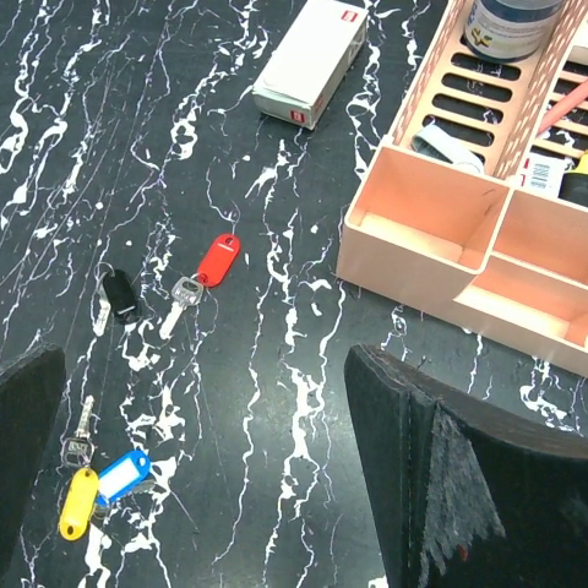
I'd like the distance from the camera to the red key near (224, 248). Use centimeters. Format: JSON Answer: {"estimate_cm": 39.2}
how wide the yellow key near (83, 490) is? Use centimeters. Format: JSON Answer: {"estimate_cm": 2.2}
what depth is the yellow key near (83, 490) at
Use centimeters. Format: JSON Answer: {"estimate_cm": 34.2}
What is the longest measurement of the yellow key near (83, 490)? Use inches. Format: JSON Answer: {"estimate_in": 1.9}
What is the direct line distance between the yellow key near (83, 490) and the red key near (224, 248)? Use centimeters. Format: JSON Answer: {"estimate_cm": 21.0}
